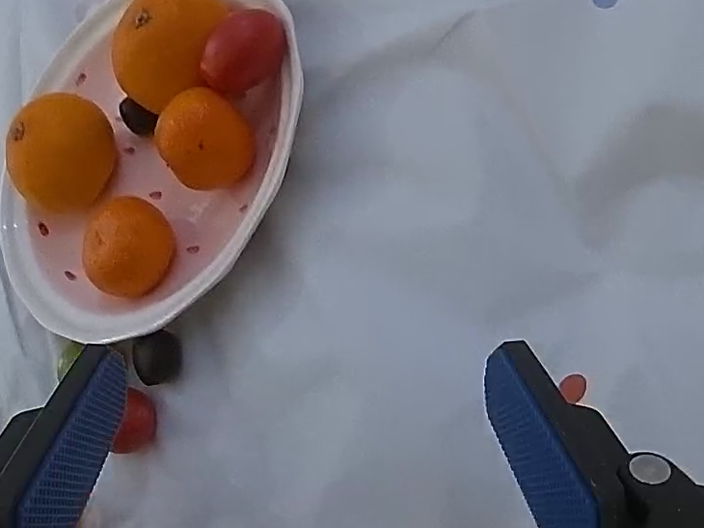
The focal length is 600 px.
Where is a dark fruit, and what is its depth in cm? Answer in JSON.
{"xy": [154, 354], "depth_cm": 24.0}
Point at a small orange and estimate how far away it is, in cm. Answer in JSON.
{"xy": [58, 150], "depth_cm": 27.2}
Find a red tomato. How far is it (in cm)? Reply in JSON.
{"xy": [245, 49], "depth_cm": 23.6}
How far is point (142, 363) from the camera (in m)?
0.242
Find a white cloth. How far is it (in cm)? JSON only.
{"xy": [701, 188], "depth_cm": 15.8}
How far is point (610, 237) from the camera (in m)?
0.172
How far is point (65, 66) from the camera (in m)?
0.330
